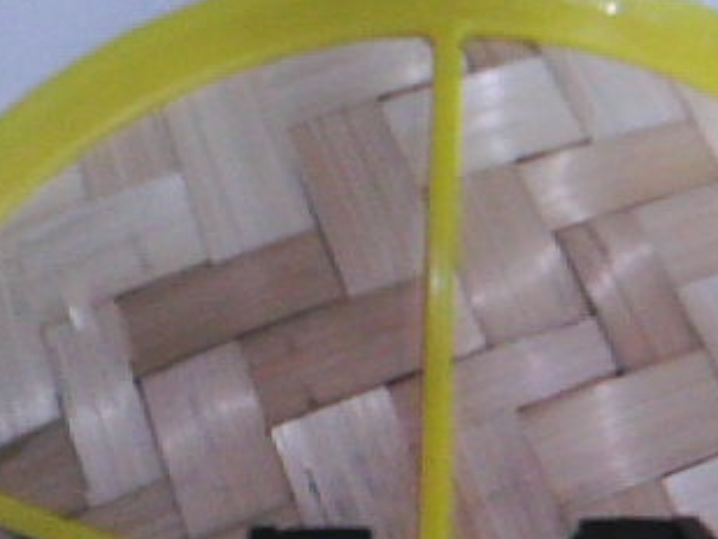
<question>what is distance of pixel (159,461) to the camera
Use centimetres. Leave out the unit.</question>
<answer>17.3</answer>
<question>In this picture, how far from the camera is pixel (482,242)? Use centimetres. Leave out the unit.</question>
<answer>17.8</answer>
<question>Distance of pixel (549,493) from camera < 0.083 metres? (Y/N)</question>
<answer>N</answer>
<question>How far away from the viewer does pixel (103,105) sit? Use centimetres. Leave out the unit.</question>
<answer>19.0</answer>
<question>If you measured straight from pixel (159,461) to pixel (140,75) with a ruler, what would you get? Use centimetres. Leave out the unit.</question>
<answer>6.3</answer>
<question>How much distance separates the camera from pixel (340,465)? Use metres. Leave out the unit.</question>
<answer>0.169</answer>
